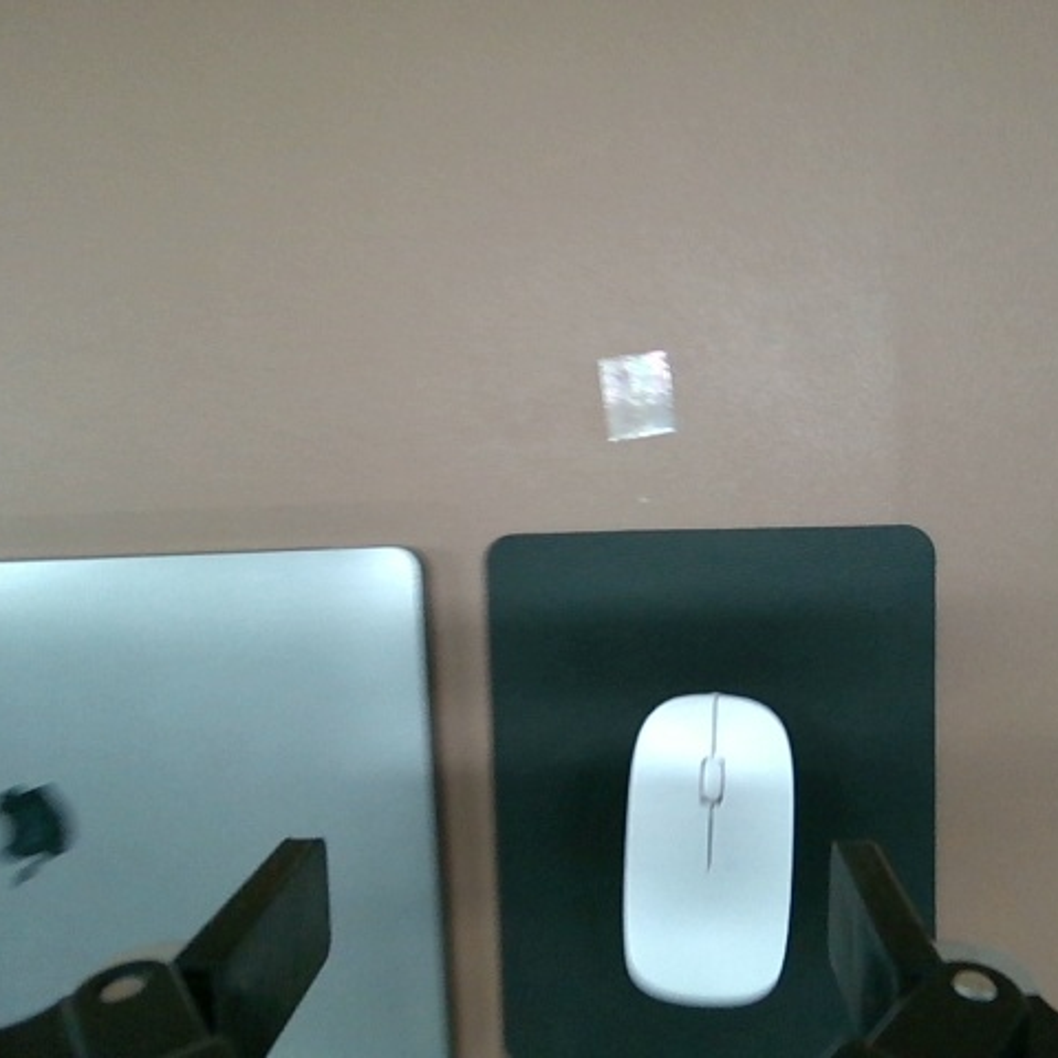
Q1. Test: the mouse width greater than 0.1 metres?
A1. No

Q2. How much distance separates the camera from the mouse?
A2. 0.302 metres

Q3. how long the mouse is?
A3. 0.116 metres

